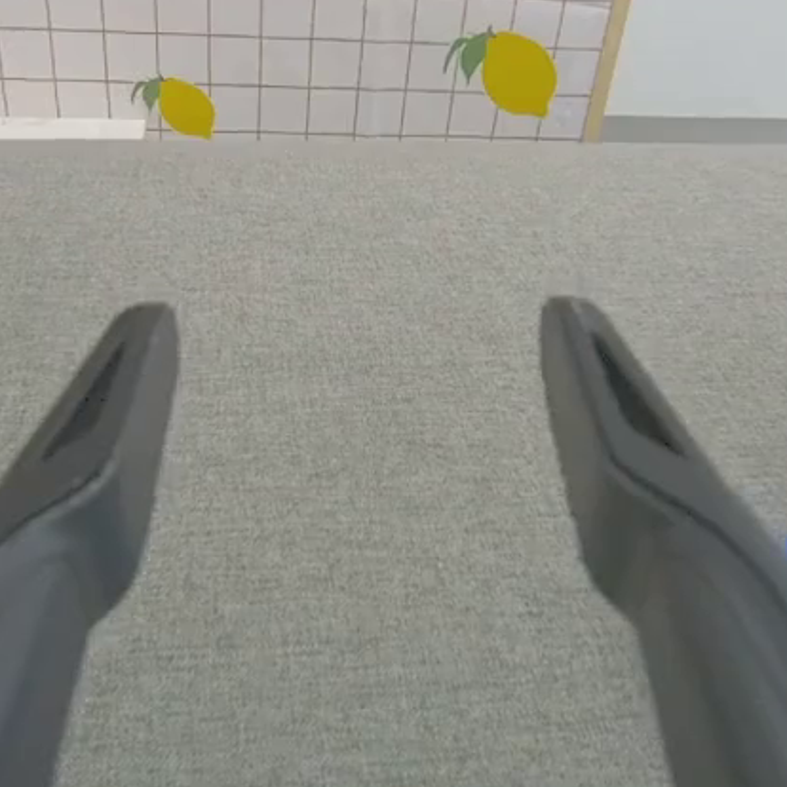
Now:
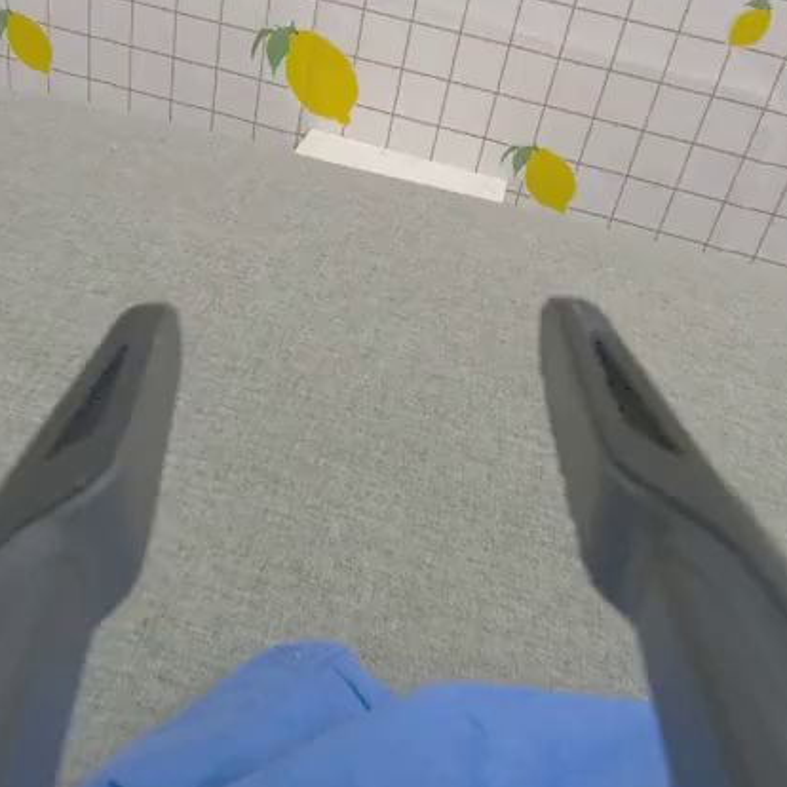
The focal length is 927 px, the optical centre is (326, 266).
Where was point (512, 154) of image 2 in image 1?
[140, 91]
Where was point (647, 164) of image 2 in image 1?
[275, 70]
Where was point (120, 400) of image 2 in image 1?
on the gripper
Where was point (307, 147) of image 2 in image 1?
out of view
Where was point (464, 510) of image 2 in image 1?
out of view
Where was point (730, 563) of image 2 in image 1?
on the gripper
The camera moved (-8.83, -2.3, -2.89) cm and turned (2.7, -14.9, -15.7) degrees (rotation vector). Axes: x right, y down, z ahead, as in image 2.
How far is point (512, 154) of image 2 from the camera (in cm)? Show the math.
Match in image 1: (140, 91)
Lens distortion: small
Without the rotation = (140, 91) rotated by (-2.7, 14.9, 15.7) degrees = (428, 127)
Disparity in x = 428 - 512 = -84 px
Pixels from centre = 428 - 326 = 102 px
Depth = (focal length · move right - pixels from centre · move ahead) / disparity = (927 · (-8.83) - 102 · (-2.89)) / (-84) = (-8185.41 - (-294.78)) / (-84) = -7890.63 / (-84) = 93.9 cm
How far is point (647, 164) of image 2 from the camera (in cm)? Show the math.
Match in image 1: (275, 70)
Lens distortion: small
Without the rotation = (275, 70) rotated by (-2.7, 14.9, 15.7) degrees = (566, 137)
Disparity in x = 566 - 647 = -81 px
Pixels from centre = 566 - 326 = 240 px
Depth = (focal length · move right - pixels from centre · move ahead) / disparity = (927 · (-8.83) - 240 · (-2.89)) / (-81) = (-8185.41 - (-693.6)) / (-81) = -7491.81 / (-81) = 92.5 cm
